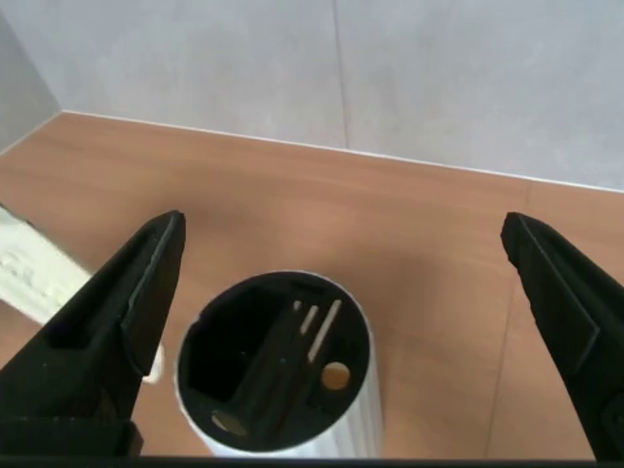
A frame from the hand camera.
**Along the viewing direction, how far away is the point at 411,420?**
46 cm

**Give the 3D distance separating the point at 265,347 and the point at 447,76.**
49 cm

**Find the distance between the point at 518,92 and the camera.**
58 cm

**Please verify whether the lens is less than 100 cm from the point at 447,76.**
yes

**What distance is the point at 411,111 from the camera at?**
68 cm

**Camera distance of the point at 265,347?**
32 cm

